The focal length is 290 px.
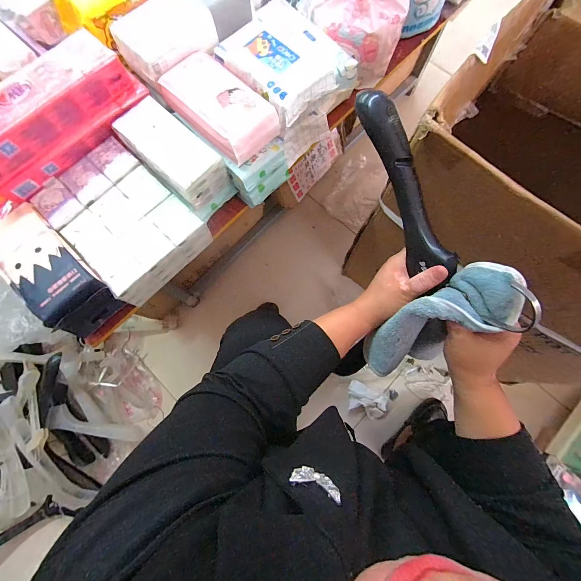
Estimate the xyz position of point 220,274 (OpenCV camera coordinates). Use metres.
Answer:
(-0.233, -0.052, 0.950)

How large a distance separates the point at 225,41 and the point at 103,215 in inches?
12.77

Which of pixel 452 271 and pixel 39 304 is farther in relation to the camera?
pixel 39 304

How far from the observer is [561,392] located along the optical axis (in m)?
0.84

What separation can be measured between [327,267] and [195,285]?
1.396ft

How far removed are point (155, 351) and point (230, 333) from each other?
247 mm

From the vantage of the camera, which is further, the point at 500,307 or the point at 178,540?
the point at 500,307

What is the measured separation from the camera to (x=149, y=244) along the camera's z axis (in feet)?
1.40

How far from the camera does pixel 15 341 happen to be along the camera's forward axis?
2.408ft

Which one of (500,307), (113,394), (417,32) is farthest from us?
(113,394)

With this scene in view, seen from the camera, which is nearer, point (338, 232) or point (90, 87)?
point (90, 87)

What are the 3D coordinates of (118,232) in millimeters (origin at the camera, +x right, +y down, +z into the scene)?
(-257, -86, 429)

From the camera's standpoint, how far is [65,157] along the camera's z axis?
43.6 cm

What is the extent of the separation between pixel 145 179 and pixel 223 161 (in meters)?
0.13

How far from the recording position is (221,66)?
0.43m

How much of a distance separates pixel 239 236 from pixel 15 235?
55.5 centimetres

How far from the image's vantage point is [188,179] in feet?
1.33

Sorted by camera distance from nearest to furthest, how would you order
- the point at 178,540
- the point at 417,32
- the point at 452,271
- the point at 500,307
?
the point at 178,540, the point at 500,307, the point at 452,271, the point at 417,32

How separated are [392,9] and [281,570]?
77.0cm

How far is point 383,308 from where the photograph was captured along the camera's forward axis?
0.37 m

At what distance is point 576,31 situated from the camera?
44.8 cm

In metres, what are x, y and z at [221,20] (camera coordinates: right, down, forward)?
(-0.106, -0.412, 0.438)

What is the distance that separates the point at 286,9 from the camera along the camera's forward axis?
1.671ft
